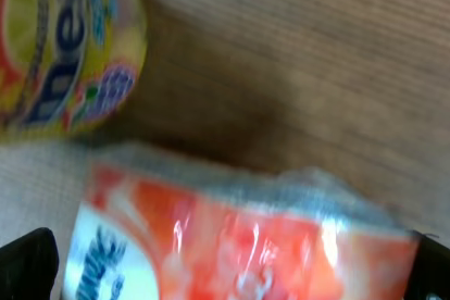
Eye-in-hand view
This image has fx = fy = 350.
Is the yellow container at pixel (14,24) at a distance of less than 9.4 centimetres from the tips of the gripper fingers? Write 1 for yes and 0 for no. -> 1
